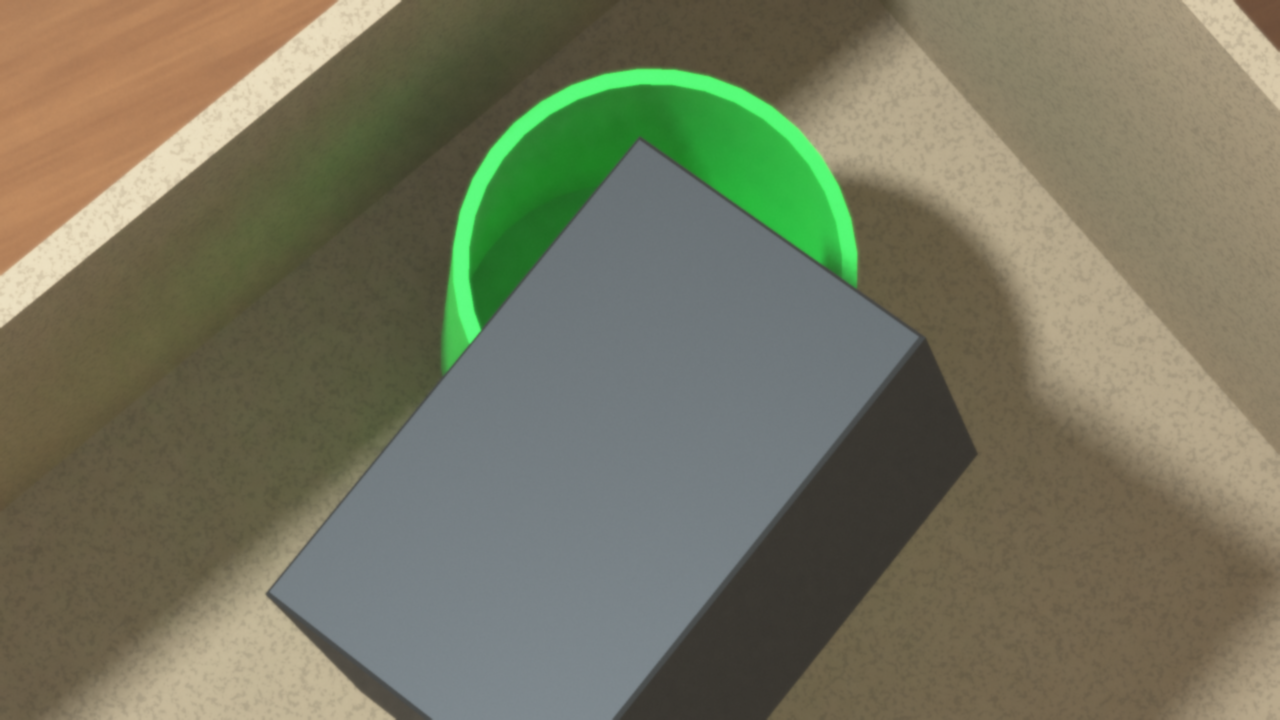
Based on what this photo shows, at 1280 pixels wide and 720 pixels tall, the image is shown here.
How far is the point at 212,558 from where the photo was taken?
3.308ft

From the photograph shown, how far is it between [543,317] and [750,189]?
0.469 feet

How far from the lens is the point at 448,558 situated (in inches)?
33.16

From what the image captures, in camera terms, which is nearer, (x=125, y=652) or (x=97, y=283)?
(x=97, y=283)

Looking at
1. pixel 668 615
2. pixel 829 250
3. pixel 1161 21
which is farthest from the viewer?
pixel 829 250

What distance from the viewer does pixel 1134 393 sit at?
3.373 ft

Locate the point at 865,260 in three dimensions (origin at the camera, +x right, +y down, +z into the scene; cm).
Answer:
(4.9, -2.2, 102.9)

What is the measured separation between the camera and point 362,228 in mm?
1023

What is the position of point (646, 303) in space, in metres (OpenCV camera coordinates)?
(0.001, -0.010, 0.851)

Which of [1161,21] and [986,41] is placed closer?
[1161,21]

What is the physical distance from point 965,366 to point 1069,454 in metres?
0.030

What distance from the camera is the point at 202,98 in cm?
102.9

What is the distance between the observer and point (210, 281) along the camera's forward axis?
0.959 metres

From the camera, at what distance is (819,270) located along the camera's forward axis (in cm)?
84.6

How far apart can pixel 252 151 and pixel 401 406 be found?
0.149 metres

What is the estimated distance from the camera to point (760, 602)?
2.788 feet

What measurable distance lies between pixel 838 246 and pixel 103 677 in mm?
191

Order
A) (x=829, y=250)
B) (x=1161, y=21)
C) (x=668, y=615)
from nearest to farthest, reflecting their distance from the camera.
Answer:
(x=668, y=615) < (x=1161, y=21) < (x=829, y=250)

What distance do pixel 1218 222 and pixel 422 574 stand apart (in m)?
0.198

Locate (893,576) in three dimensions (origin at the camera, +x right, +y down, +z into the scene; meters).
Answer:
(0.055, 0.047, 1.018)

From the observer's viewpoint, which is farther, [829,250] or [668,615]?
[829,250]

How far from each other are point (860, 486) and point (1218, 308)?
15.9 cm

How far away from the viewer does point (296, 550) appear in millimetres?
1010
